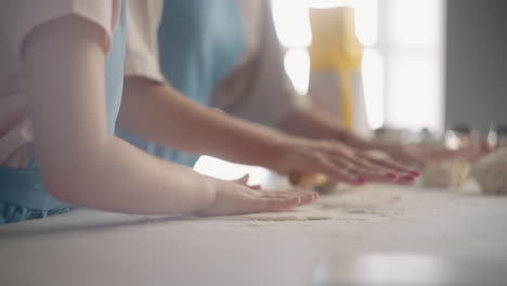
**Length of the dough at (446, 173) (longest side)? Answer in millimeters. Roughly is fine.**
About 65 mm, I think.

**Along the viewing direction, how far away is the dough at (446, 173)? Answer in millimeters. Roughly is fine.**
About 1052 mm from the camera.

